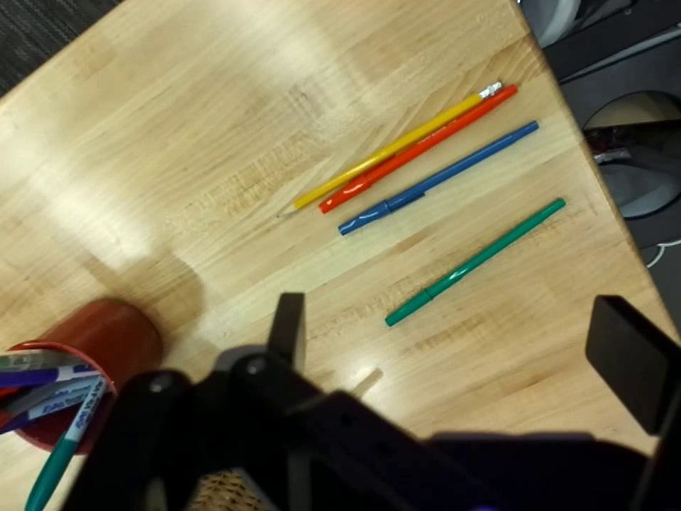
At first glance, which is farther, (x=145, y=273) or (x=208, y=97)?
(x=145, y=273)

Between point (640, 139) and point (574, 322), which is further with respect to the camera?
point (640, 139)

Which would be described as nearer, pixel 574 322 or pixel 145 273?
pixel 574 322

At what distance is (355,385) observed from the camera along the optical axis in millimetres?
423

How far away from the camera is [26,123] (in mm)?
375

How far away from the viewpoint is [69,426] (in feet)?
1.23

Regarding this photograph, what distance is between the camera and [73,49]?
0.35 meters

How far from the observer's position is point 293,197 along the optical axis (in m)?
0.38

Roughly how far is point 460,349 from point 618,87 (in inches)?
23.60

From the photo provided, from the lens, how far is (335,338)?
411mm

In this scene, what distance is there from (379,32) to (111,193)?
0.22m

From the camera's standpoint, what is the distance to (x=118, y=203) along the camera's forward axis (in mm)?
392

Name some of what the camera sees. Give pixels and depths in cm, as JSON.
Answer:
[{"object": "blue pen", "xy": [438, 178], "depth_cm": 35.6}, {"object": "green pen", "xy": [475, 263], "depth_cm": 37.1}, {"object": "red-orange pen", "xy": [418, 150], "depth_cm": 35.1}, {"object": "yellow pencil", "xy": [388, 150], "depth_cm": 35.4}]

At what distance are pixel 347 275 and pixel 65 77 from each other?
239 mm

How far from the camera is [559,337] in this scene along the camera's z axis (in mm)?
388

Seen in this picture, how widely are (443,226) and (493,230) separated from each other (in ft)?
0.12

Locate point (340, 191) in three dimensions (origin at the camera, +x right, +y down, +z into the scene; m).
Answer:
(0.000, -0.045, 0.368)

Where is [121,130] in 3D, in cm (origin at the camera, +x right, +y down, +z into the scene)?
(-15.4, -8.8, 37.1)
